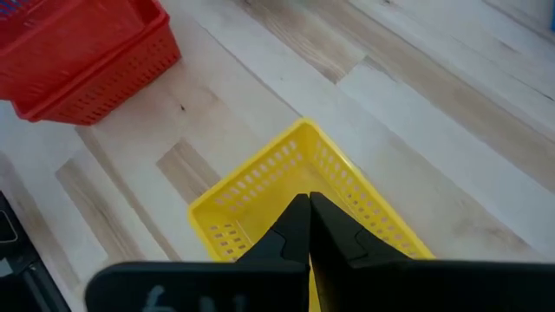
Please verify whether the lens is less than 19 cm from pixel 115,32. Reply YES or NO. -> NO
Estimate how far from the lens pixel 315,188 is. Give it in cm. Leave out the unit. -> 24.8
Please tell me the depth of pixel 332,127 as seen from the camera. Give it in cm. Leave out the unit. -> 26.2
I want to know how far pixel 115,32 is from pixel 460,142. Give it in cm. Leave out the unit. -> 30.9
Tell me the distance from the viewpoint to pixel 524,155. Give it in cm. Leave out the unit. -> 22.9
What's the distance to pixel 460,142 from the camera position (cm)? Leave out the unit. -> 23.9
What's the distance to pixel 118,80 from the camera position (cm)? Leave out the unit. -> 26.6
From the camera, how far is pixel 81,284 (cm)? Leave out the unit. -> 26.4
